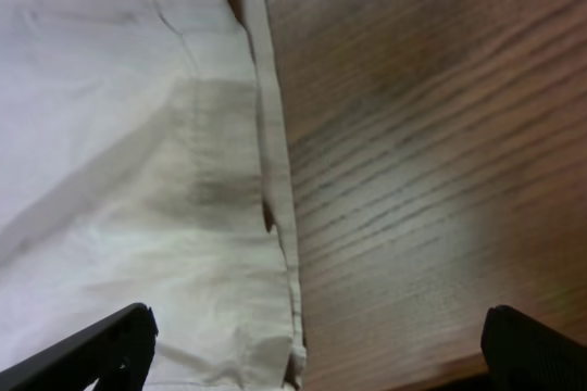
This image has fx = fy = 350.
What is the lateral distance, with direction, from the gripper tips to the beige cloth at pixel (120, 97)? Reply in plain English.
The side-to-side move that centers the gripper on the beige cloth at pixel (120, 97) is 9.1 centimetres left.

How much up or down, in end-effector terms, separates the jaws' aim from the beige cloth at pixel (120, 97)? Reply in plain English.
The up/down offset of the beige cloth at pixel (120, 97) from the tool axis, in the tool frame, is 4.5 centimetres up.

